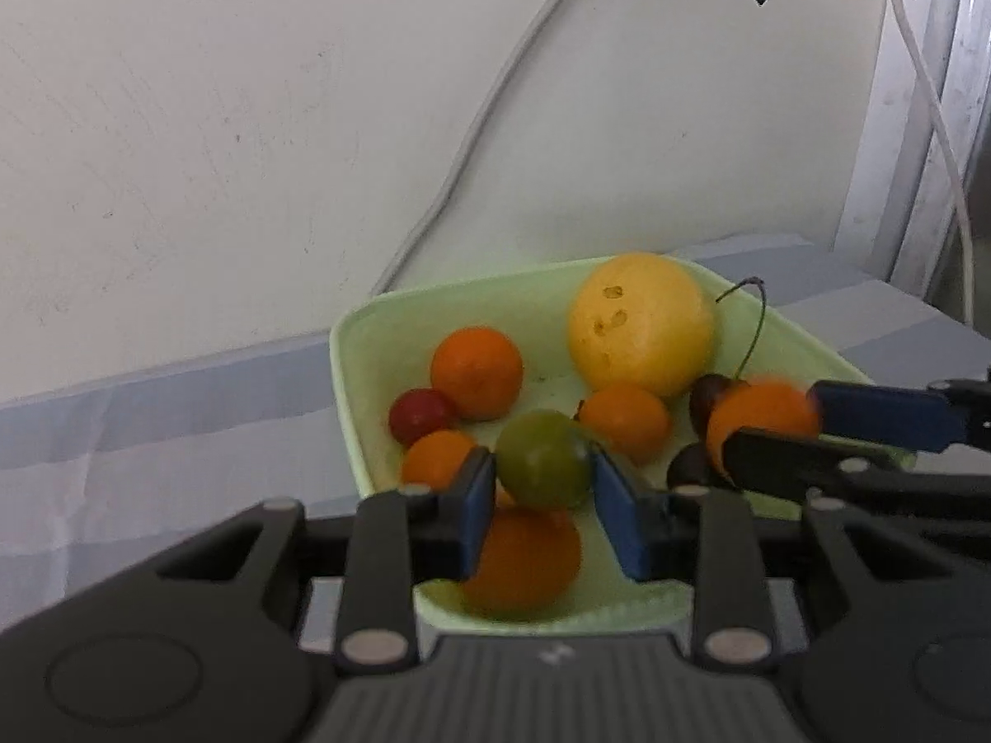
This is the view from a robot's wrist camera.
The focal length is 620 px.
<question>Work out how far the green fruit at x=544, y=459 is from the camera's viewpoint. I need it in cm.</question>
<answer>14.1 cm</answer>
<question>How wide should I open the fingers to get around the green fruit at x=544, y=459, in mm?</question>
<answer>22 mm</answer>
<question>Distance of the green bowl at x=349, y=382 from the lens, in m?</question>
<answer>0.202 m</answer>
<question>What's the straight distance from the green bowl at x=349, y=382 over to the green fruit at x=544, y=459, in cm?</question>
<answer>9.2 cm</answer>
